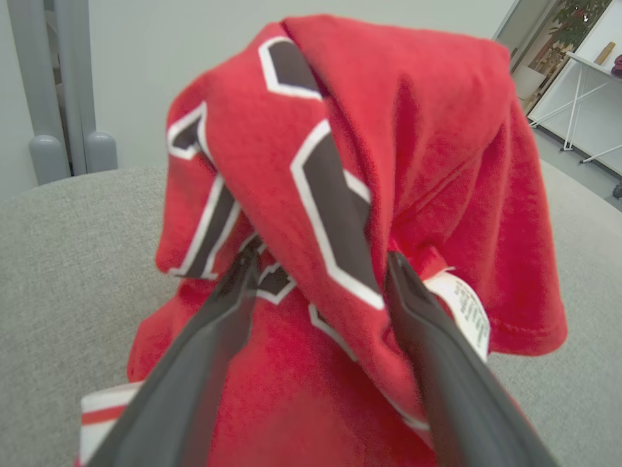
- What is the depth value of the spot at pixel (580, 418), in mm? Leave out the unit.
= 215
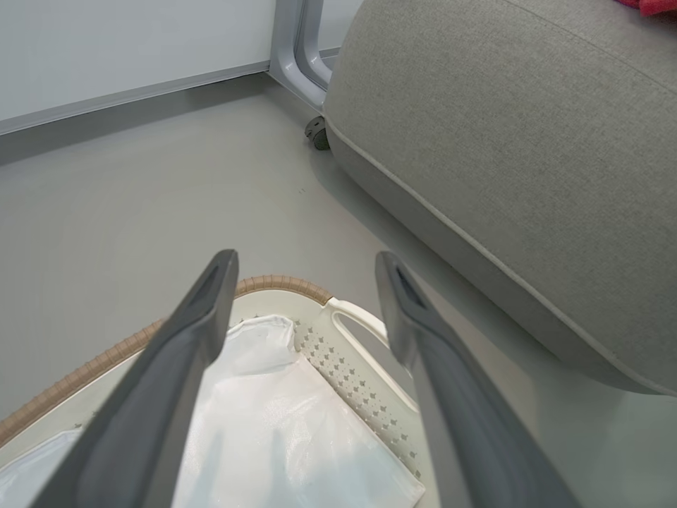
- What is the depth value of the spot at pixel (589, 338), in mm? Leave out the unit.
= 389
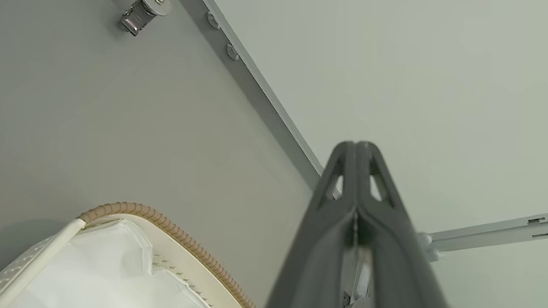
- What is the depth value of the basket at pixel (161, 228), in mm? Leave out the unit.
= 424
